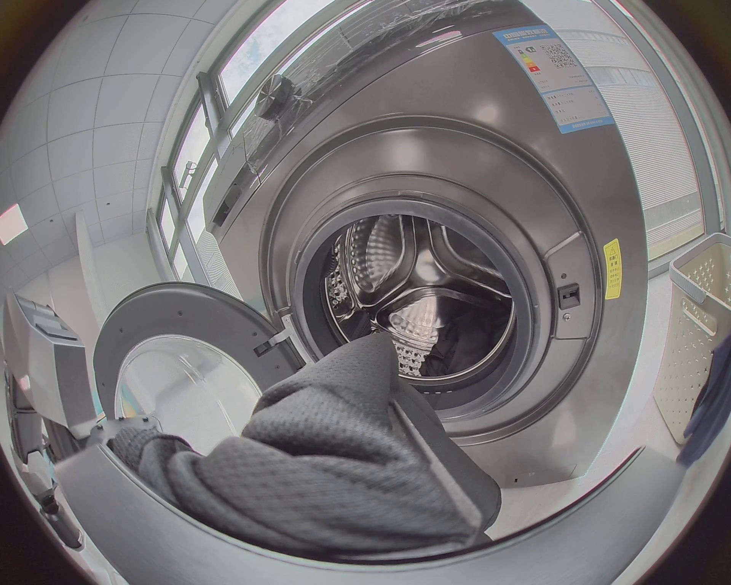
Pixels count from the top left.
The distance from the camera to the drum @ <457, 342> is 37.0 cm.
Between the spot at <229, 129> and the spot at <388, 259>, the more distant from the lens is the spot at <229, 129>.
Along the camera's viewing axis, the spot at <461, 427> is 24.5 cm out.
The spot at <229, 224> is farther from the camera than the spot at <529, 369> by 12.8 cm.
